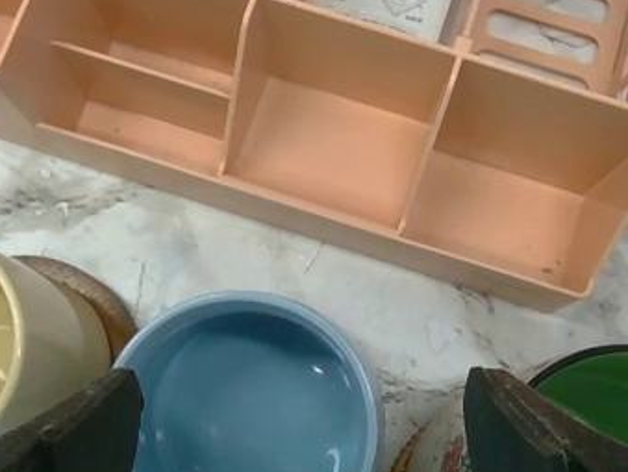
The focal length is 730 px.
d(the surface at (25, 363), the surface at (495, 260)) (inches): 8
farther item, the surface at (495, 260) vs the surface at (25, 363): surface at (495, 260)
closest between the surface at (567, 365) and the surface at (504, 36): surface at (567, 365)
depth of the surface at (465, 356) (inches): 13
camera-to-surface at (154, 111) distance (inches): 13
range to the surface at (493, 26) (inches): 15
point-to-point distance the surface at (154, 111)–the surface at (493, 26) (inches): 7
